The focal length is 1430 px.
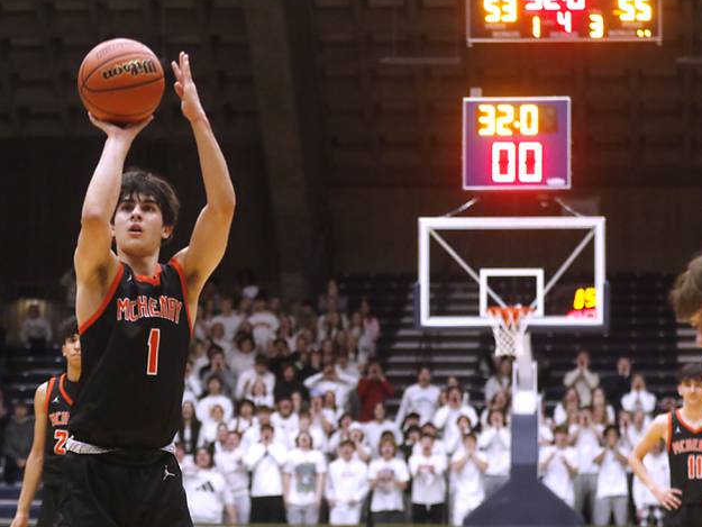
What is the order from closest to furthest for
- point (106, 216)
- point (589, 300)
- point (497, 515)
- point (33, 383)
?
point (106, 216) → point (497, 515) → point (589, 300) → point (33, 383)

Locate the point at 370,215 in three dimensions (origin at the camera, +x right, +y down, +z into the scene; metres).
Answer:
(0.34, -0.85, 25.20)

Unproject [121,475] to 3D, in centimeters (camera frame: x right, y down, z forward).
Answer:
(-81, 75, 505)

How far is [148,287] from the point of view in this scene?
5.22 meters

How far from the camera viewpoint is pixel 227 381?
58.2 feet

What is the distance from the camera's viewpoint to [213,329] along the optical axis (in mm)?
18908

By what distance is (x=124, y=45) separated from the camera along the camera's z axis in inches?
216

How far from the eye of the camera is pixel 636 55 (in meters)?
21.4

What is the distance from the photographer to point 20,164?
24875mm

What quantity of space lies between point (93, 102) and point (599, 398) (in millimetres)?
11714

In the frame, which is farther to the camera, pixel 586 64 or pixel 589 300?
pixel 586 64

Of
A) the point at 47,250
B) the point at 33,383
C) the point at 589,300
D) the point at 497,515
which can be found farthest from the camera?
the point at 47,250

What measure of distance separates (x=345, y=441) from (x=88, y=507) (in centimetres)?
1024

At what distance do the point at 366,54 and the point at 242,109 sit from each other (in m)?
2.48

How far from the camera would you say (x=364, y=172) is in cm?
2474

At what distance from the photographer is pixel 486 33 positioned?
1563cm

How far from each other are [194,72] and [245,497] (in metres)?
8.90

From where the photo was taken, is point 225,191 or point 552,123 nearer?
point 225,191

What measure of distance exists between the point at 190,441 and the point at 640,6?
6.95 meters

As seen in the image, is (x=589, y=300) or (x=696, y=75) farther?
(x=696, y=75)

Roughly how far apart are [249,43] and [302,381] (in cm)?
526

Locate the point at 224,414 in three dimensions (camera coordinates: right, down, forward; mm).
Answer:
(-1446, 1715, 16273)

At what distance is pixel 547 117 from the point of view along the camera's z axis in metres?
14.8
